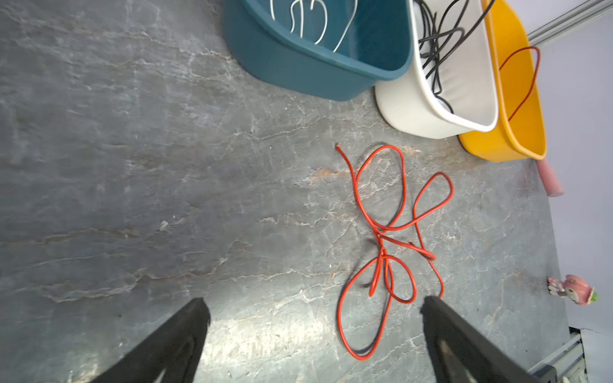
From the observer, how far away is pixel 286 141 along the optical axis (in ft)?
0.63

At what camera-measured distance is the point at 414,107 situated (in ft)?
0.71

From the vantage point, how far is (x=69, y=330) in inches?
4.48

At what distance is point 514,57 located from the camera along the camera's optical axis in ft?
1.30

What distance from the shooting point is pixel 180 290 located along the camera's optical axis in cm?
13.9

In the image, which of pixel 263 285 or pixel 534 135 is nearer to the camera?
pixel 263 285

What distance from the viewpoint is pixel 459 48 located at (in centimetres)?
30.6

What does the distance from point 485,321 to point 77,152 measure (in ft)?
1.56

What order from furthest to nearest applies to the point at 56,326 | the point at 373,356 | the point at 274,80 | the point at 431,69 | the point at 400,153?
the point at 431,69, the point at 400,153, the point at 373,356, the point at 274,80, the point at 56,326

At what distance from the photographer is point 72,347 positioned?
0.11m

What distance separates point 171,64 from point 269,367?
0.22 meters

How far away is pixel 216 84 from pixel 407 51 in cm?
16.5

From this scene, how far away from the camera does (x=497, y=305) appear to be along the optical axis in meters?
0.33

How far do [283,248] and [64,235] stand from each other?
129 mm

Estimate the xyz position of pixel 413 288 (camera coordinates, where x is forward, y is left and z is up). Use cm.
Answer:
(23.6, -11.3, -10.2)

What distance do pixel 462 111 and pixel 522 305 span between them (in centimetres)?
34.2

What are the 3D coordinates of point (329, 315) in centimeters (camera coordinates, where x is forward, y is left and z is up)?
(18.9, -1.6, -10.4)

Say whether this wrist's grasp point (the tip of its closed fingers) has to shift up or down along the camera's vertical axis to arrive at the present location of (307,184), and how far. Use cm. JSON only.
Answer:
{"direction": "up", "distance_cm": 5.4}

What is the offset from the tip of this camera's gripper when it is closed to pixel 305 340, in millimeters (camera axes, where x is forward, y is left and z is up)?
(81, 4, -65)

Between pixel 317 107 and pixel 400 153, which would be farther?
pixel 400 153

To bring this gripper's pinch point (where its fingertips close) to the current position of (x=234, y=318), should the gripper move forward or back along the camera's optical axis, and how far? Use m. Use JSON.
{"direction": "forward", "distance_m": 0.058}

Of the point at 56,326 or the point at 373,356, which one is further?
the point at 373,356

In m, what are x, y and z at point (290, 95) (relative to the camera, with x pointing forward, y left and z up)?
(0.200, 0.019, 0.081)

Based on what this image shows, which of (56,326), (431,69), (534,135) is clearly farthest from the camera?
(534,135)

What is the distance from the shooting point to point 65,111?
124mm

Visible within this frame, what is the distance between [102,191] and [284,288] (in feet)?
0.44

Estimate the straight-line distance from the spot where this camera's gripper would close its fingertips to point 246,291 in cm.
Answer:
8.2
